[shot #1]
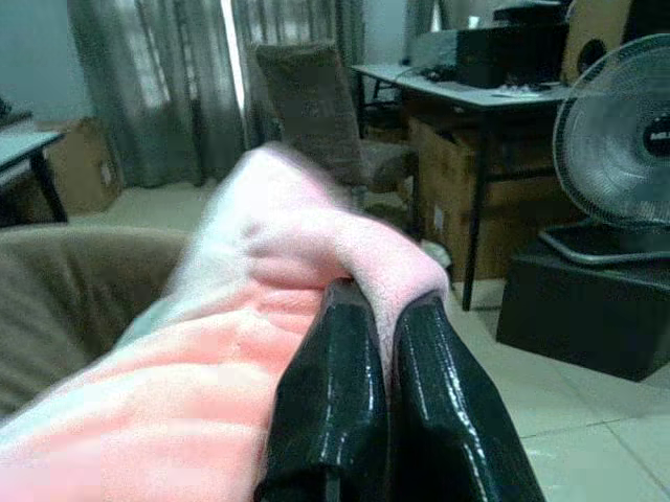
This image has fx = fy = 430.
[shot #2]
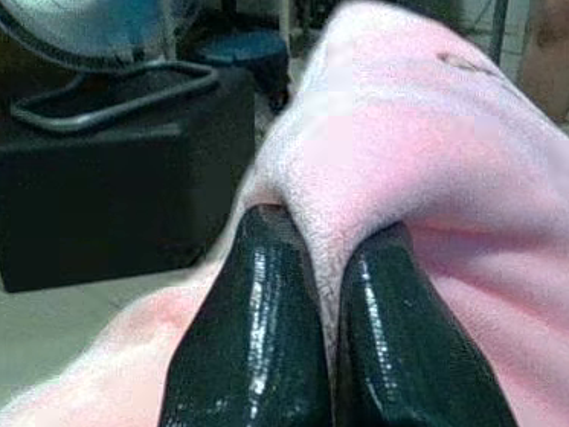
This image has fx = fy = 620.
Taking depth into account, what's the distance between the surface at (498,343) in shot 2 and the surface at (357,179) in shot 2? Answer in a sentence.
A string stretched from the surface at (498,343) in shot 2 to the surface at (357,179) in shot 2 would measure 40 mm.
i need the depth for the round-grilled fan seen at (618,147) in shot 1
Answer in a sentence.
The round-grilled fan seen at (618,147) in shot 1 is at a depth of 1014 mm.
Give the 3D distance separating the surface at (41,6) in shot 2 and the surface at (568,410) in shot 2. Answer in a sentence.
The actual distance between the surface at (41,6) in shot 2 and the surface at (568,410) in shot 2 is close to 1060 mm.
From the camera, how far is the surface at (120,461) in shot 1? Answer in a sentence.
The range from the camera to the surface at (120,461) in shot 1 is 77 mm.
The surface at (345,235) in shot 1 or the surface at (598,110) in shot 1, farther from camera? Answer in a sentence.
Looking at the surface at (345,235) in shot 1 and the surface at (598,110) in shot 1, the one further back is the surface at (598,110) in shot 1.
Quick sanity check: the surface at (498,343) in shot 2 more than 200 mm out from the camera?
no
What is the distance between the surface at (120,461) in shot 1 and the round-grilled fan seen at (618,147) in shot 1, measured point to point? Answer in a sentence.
The round-grilled fan seen at (618,147) in shot 1 lies at a distance from the surface at (120,461) in shot 1 of about 1209 mm.
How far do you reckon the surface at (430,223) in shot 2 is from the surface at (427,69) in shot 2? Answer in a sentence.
The 3D distance between the surface at (430,223) in shot 2 and the surface at (427,69) in shot 2 comes to 49 mm.
